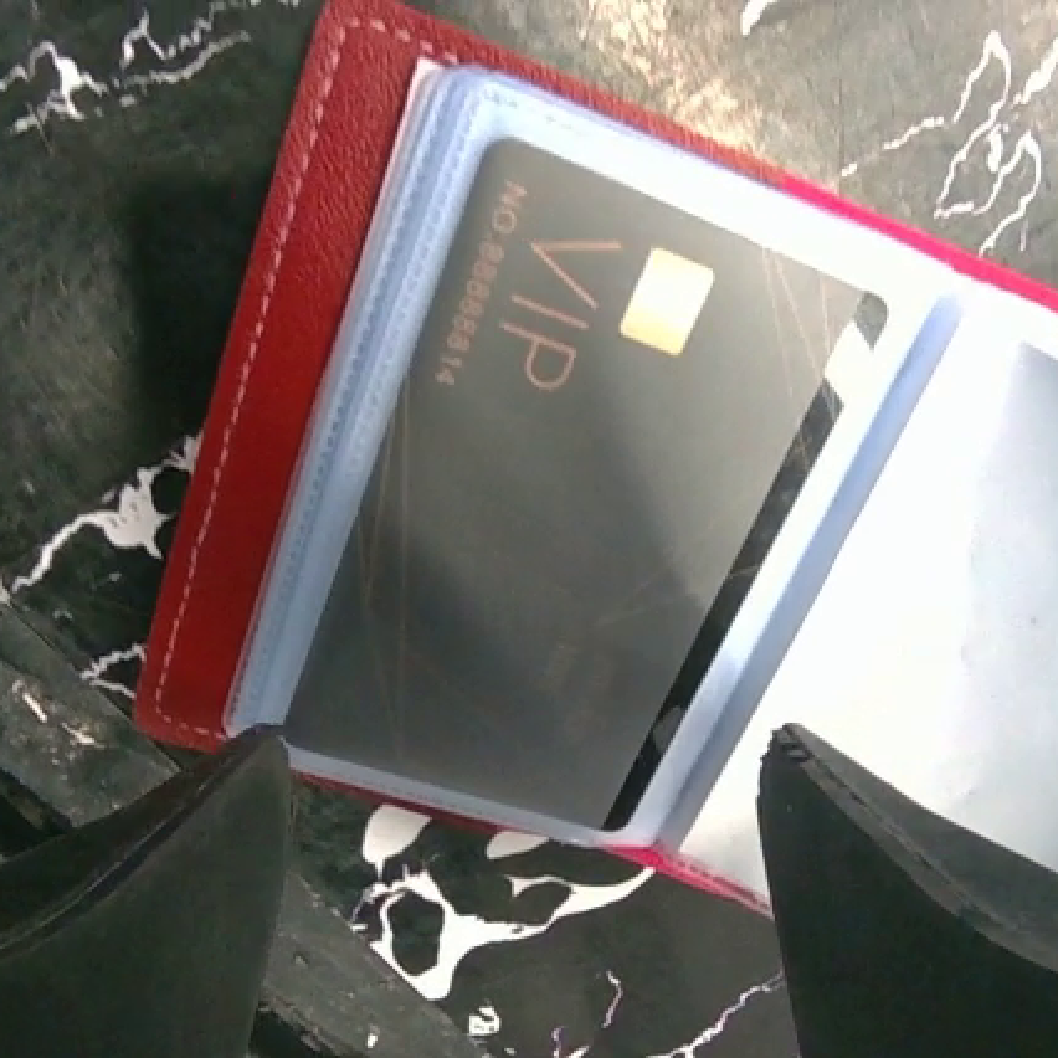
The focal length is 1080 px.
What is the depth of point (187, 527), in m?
0.146
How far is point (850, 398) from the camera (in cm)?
13.8
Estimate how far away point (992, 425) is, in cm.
14.0
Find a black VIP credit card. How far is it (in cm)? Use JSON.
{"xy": [617, 408], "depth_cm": 13.6}
